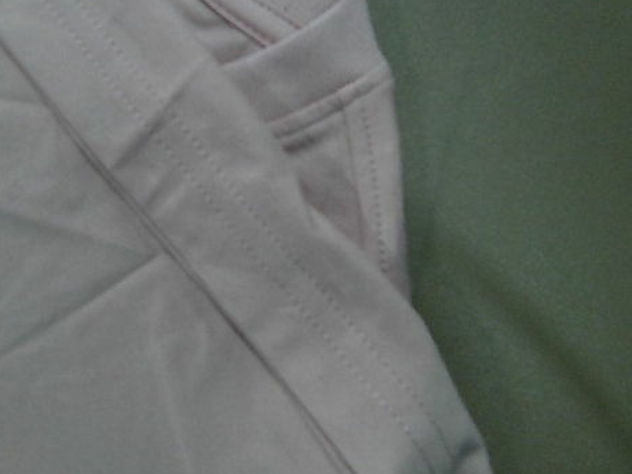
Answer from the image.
[request] does the spot at pixel 150,459 exceed 10 cm in distance from the camera
[reply] yep
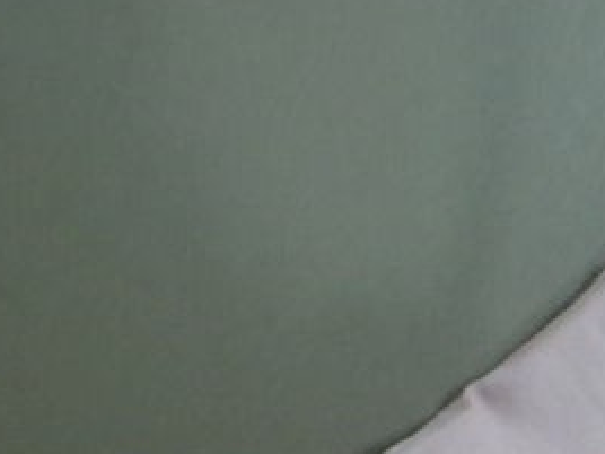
[request] does the spot at pixel 321,421 exceed 41 cm in distance from the camera
[reply] nope
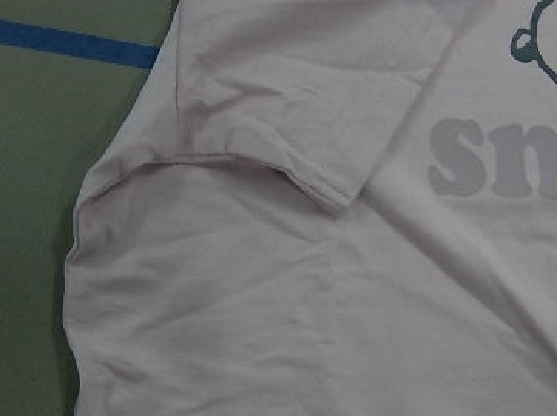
[request] does the spot at pixel 255,413 exceed 50 cm in distance from the camera
[reply] nope
